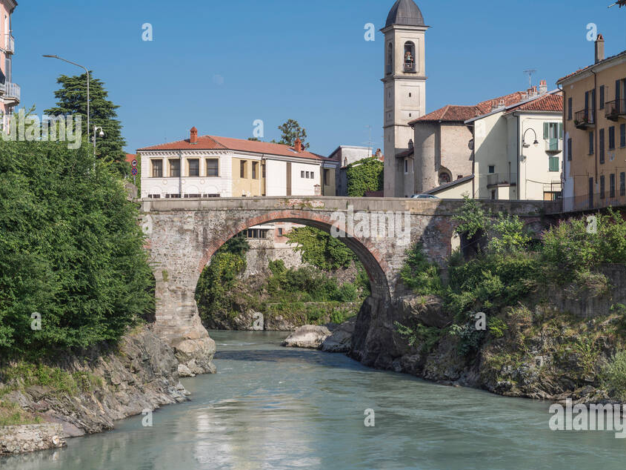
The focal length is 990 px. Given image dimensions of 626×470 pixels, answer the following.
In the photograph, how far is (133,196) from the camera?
158 ft

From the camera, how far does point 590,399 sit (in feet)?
121

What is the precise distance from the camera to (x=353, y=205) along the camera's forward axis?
51.7 metres

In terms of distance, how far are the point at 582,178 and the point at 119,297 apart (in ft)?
84.1

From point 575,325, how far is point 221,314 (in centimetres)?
4418

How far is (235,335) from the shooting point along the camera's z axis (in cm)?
7361

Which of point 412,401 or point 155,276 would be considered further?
point 155,276

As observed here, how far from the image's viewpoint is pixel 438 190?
68.0 meters

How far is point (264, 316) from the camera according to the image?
78.8m

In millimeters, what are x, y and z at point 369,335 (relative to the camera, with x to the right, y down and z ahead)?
(3124, 5571, 54663)

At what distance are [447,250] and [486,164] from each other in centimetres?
1413

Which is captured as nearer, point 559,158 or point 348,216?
point 348,216

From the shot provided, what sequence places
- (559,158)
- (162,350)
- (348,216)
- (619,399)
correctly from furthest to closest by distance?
1. (559,158)
2. (348,216)
3. (162,350)
4. (619,399)

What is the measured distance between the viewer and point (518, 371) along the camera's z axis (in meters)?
40.7

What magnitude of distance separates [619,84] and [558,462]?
2385 cm

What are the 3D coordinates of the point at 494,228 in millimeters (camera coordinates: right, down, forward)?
(9056, -317, 48955)

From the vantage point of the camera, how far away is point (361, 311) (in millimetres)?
59020

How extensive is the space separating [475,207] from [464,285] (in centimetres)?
546

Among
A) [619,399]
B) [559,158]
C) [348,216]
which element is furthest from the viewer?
[559,158]

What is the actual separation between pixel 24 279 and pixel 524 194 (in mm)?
37719

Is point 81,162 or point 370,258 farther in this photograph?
point 370,258

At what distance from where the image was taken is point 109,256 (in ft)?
118

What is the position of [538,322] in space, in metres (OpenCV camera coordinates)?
(9.60, 3.73, 41.49)
